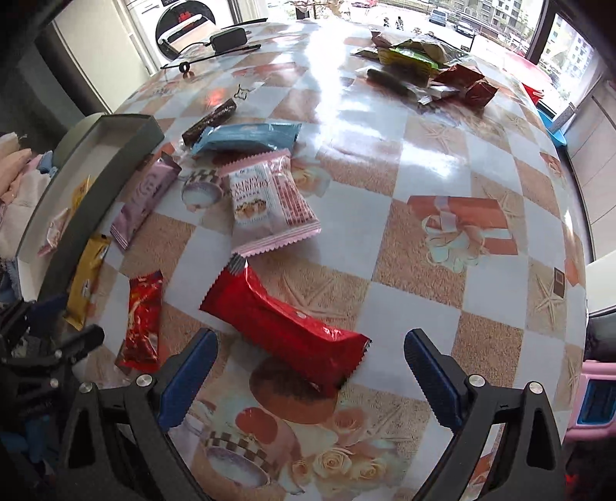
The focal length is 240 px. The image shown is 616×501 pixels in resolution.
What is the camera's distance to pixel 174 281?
5.89 inches

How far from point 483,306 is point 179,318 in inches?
8.17

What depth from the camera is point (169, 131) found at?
21.0cm

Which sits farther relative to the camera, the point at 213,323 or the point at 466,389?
the point at 213,323

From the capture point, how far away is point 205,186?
0.570ft

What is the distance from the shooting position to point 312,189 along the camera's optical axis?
0.539 ft

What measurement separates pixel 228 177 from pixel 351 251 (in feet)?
0.331

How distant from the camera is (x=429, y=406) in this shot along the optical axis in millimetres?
112

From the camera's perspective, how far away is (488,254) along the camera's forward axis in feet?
0.456

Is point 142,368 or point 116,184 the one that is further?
point 116,184

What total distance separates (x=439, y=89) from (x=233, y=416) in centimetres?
35.0

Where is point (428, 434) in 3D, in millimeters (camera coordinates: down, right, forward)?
(105, 73, 105)

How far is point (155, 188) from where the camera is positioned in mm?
167

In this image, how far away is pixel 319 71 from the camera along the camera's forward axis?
8.86 inches

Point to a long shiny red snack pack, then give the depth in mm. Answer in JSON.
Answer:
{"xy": [281, 328], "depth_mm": 118}

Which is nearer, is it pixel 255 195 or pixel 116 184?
pixel 255 195

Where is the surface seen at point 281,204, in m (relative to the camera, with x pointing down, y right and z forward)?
(-0.037, -0.018, 0.144)

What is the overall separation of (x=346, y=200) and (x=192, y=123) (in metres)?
0.199
